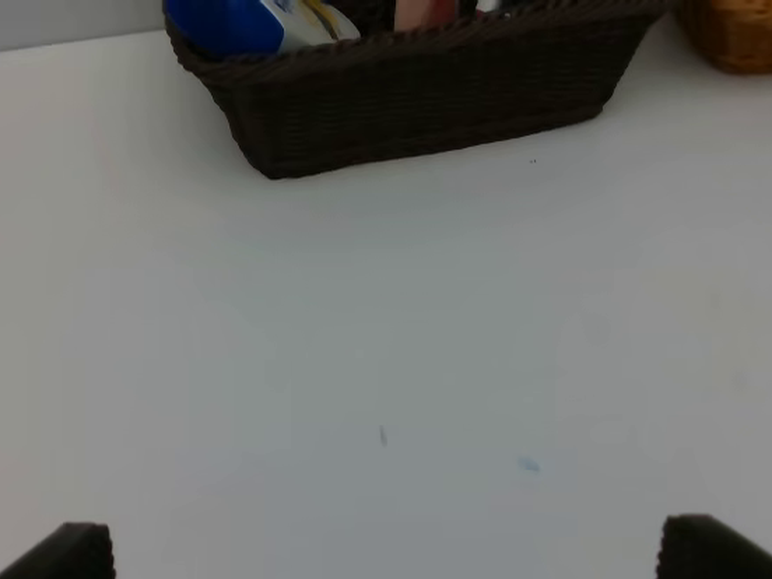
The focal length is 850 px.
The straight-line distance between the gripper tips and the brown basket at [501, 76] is 42.2 centimetres.
